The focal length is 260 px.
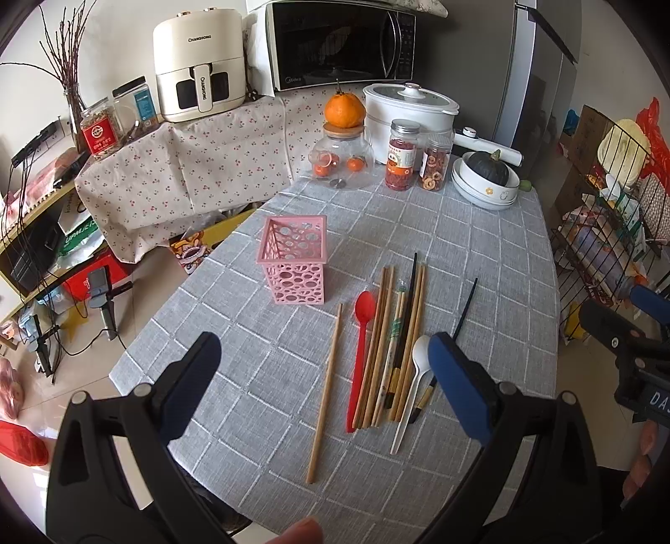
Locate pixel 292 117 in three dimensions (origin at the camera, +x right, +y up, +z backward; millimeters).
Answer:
(-83, 392, -609)

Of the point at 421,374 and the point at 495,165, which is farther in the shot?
the point at 495,165

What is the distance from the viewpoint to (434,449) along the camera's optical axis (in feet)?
0.719

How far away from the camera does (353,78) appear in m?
0.580

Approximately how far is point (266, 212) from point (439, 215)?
13.46 inches

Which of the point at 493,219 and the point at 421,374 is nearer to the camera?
the point at 421,374

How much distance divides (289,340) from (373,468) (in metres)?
0.193

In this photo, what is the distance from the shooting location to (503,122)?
0.578 m

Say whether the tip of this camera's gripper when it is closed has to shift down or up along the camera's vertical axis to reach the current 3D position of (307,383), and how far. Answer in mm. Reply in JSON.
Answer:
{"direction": "down", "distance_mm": 109}

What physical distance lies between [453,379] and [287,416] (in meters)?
0.236

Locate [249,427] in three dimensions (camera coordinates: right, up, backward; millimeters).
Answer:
(-86, -190, -246)

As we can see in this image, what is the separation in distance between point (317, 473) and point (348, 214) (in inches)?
16.46

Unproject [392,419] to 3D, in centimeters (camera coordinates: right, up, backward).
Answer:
(7.9, -17.8, -24.7)

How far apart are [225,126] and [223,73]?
0.141 m

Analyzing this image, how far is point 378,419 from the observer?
25.0 centimetres

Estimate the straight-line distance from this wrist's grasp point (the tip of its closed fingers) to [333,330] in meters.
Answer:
0.206

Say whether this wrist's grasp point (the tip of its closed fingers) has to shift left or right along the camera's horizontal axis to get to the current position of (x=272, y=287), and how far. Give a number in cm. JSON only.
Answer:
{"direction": "left", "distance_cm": 6.4}

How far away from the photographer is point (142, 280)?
70.3cm

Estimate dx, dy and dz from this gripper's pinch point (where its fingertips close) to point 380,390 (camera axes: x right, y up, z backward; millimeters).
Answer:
(67, -114, -141)

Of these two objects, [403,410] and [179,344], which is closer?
[403,410]

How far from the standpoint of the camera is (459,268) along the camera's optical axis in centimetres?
38.8

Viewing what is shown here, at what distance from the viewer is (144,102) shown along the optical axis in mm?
411

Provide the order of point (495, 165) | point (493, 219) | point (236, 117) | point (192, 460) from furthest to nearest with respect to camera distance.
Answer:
1. point (236, 117)
2. point (493, 219)
3. point (495, 165)
4. point (192, 460)

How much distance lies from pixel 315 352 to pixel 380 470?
169mm

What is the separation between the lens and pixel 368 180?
0.546 meters

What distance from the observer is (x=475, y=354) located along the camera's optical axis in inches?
11.52

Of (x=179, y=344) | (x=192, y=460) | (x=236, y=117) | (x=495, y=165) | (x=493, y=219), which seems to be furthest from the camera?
(x=236, y=117)
